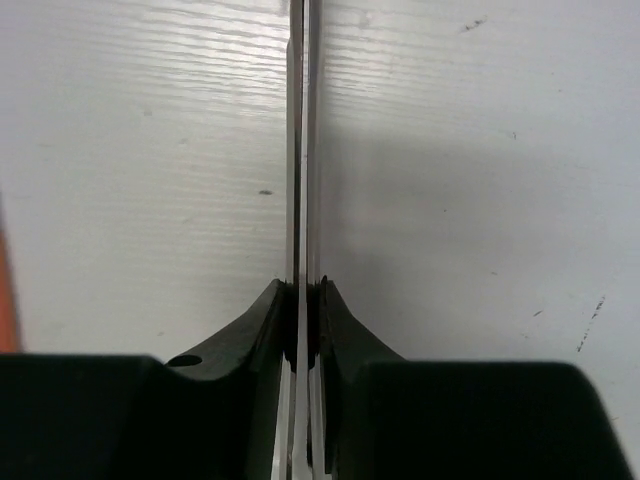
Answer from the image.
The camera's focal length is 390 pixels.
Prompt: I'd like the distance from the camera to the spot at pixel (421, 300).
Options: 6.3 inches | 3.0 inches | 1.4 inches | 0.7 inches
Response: 6.3 inches

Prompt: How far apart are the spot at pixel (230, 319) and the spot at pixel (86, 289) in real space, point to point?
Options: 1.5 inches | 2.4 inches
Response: 2.4 inches

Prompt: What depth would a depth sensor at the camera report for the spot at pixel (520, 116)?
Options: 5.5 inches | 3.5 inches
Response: 5.5 inches

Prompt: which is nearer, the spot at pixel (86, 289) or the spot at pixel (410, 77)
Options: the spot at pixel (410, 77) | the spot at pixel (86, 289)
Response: the spot at pixel (410, 77)

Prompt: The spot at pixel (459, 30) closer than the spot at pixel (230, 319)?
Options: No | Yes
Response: Yes

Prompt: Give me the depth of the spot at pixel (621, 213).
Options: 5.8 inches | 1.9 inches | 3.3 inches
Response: 5.8 inches

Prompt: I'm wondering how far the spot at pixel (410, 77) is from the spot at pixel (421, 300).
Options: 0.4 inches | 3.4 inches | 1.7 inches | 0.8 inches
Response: 3.4 inches

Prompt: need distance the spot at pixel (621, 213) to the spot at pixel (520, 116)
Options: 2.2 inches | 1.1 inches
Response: 2.2 inches

